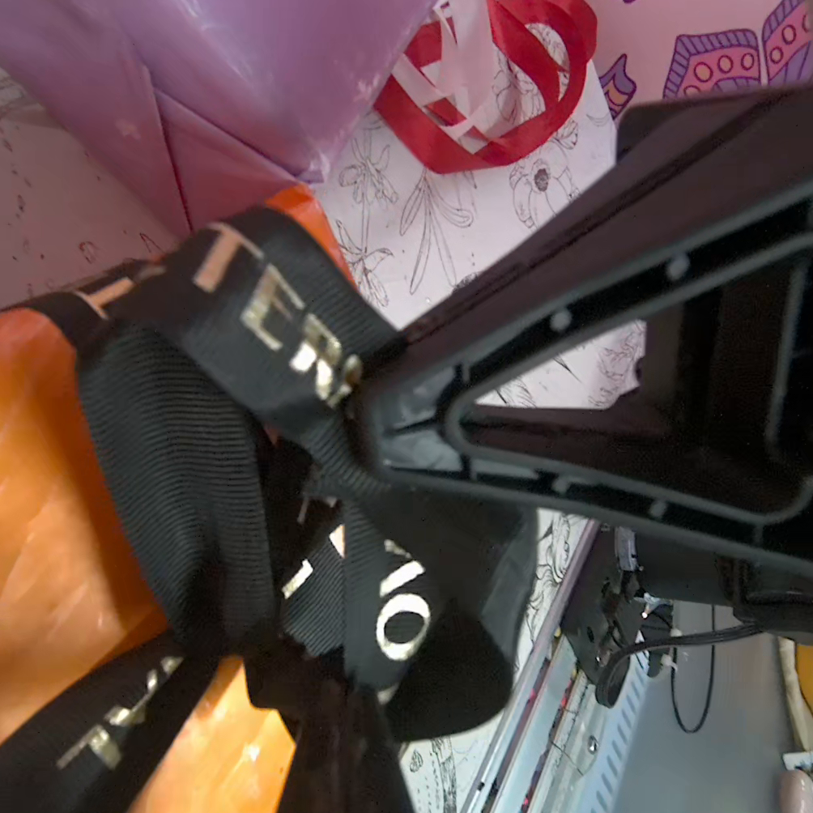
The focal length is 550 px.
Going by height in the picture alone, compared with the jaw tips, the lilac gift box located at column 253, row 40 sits higher.
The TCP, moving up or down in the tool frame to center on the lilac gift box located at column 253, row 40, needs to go 104mm up.
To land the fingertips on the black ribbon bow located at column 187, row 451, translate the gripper 25mm to the left, 43mm up and 12mm forward.
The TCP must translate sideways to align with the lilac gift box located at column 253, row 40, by 24mm to the left.
